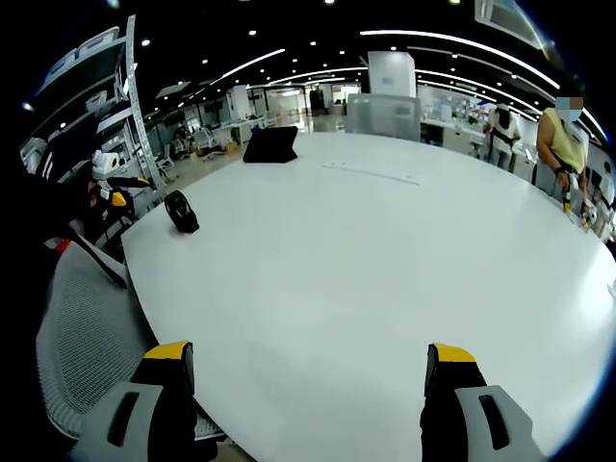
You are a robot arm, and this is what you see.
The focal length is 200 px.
The distance from the camera to the surface at <234, 165> is 0.705 m.
Measured point to point, the surface at <163, 123> and the surface at <386, 154> are 6.134 m apart.
Out of the surface at <250, 277> and the surface at <386, 154>, the one further from the camera is the surface at <386, 154>.
